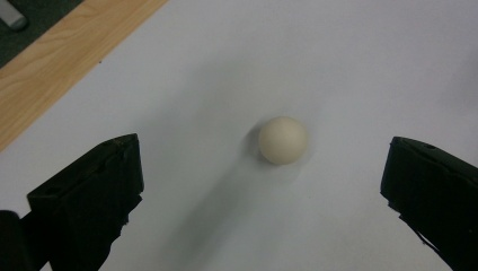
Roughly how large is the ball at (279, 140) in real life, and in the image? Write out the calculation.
Actual span ≈ 3.9 cm
Edges: (259, 143), (308, 137)
Span in the image = √((308 - 259)² + (143 - 137)²) = 49 px
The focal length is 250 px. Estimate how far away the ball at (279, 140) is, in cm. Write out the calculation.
Depth = focal length · actual span / span in the image = 250 · 3.9 / 49 = 19.9 cm
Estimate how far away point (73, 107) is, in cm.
23.4
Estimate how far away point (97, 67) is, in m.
0.246
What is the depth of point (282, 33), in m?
0.254
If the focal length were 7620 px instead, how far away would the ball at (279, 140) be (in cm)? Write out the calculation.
Depth = focal length · actual span / span in the image = 7620 · 3.9 / 49 = 606.5 cm
